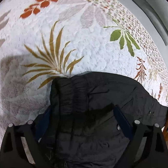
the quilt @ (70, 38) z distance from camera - 112 mm
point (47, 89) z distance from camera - 103 mm
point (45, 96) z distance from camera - 102 mm
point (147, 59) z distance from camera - 216 mm
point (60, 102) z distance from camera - 104 mm
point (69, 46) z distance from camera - 113 mm
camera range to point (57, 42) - 105 mm
